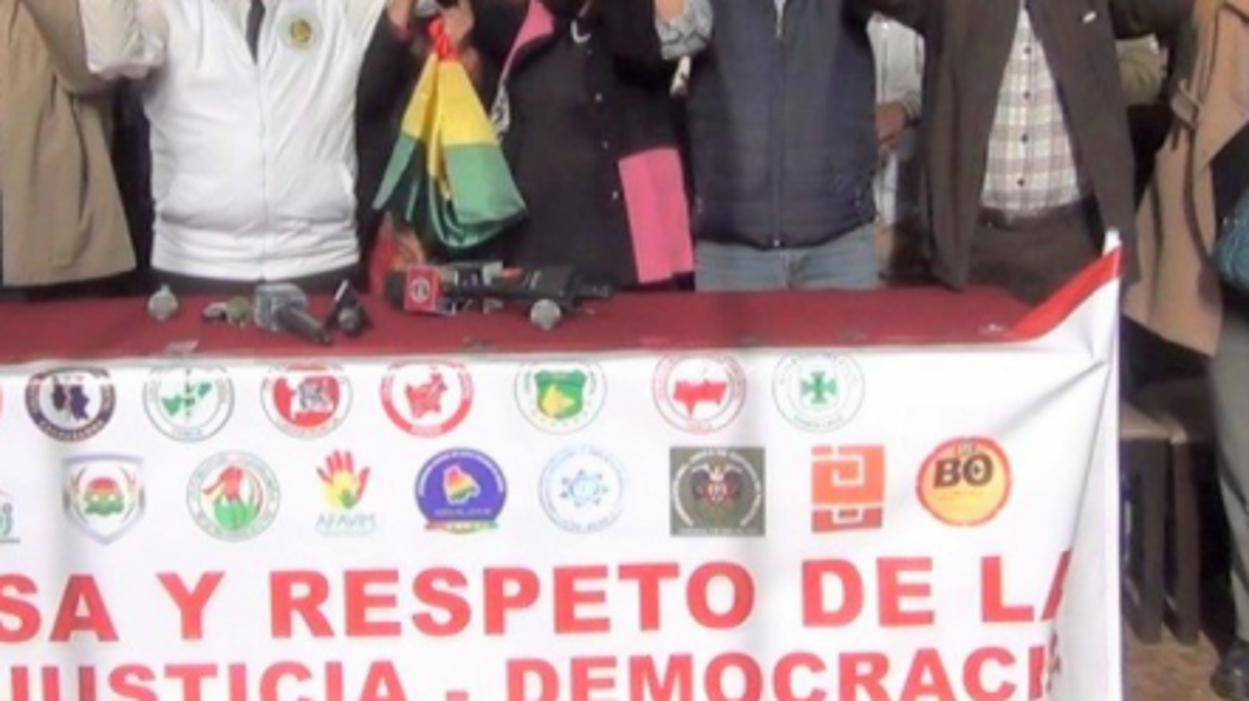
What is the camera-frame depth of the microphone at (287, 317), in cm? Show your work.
Edge pixels: (252, 312), (329, 332)
Real size across the line of sight ≈ 14.2 cm
Size in the image = √((329 - 252)² + (332 - 312)²) = 80 px
Focal length ≈ 2030 px
Depth = focal length × real size / size in the image = 2030 × 14.2 / 80 = 360.3 cm
